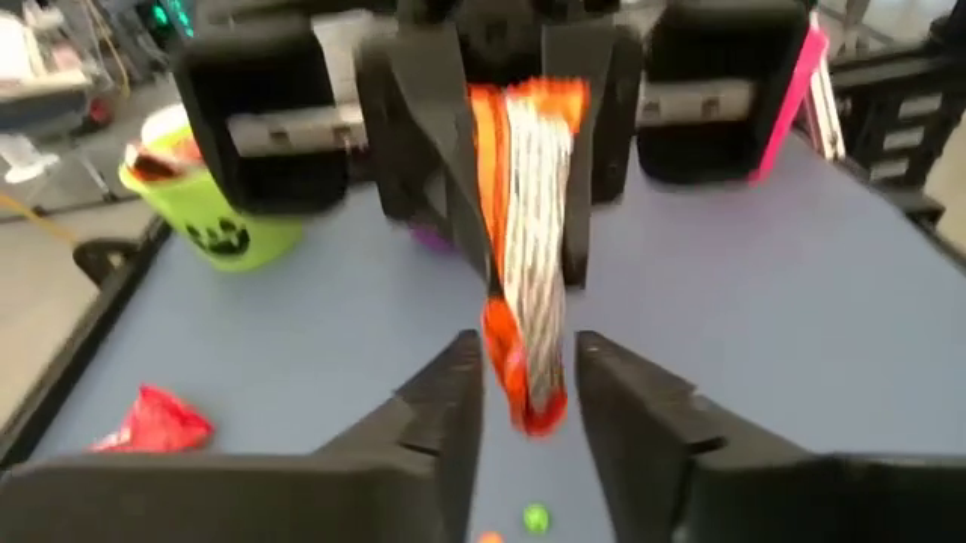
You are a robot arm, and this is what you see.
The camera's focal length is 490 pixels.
How far laterally do the gripper fingers have to travel to be aligned with the red wrapper at [162, 429]? 24.1 centimetres left
Along the approach direction, how far is the red wrapper at [162, 429] past the fingertips? 18.9 centimetres
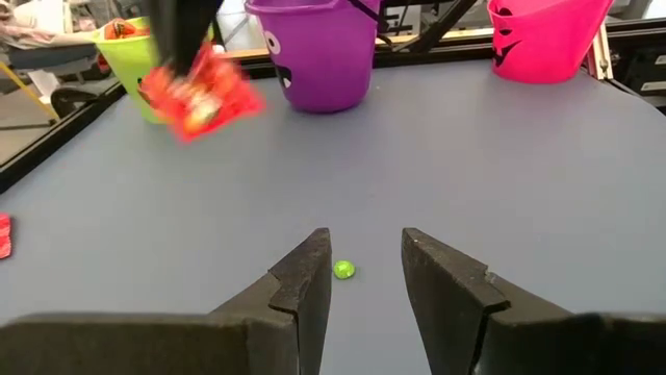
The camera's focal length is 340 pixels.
How far laterally do the gripper fingers have to travel to be aligned with the red candy packet at [202, 100]? 10.0 centimetres left
Along the approach direction, how far is the red candy packet at [202, 100] past the fingertips? 13.7 centimetres
